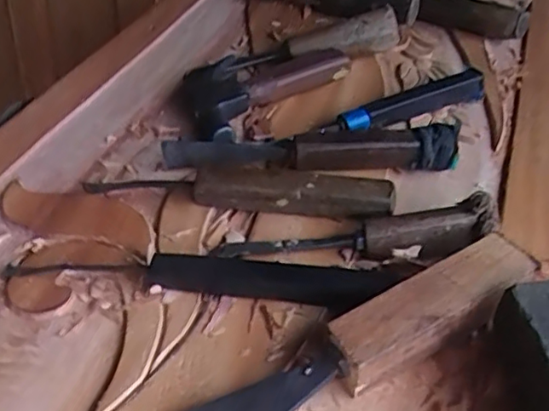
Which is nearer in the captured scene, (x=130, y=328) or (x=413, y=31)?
(x=130, y=328)

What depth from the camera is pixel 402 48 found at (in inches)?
23.73

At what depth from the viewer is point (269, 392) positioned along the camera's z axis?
1.011 ft

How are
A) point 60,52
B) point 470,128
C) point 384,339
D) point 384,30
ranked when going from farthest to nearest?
point 60,52
point 384,30
point 470,128
point 384,339

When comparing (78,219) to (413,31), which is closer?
(78,219)

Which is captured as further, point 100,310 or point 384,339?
point 100,310

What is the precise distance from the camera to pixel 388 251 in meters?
0.379

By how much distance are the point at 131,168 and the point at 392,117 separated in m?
0.216

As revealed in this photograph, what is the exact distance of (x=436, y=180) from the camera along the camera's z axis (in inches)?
17.95

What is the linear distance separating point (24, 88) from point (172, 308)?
1.475 metres

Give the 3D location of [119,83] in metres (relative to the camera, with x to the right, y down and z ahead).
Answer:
(-0.144, -0.114, 0.568)

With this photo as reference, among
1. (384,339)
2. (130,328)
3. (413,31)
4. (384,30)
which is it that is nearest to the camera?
(384,339)

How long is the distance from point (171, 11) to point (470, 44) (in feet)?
1.051

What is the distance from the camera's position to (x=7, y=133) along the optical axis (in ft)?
1.620

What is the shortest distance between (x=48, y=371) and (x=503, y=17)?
50.4 cm

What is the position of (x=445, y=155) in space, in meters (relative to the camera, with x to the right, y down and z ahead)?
(0.127, -0.037, 0.446)

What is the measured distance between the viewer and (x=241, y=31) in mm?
639

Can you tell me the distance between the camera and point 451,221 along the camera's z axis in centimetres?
38.1

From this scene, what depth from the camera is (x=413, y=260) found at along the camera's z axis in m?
0.367

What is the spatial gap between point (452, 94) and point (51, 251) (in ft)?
1.145

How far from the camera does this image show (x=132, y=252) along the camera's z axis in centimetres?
39.7

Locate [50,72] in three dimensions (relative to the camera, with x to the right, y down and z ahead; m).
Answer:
(-0.590, -0.350, 1.608)

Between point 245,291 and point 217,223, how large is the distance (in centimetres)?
7.6
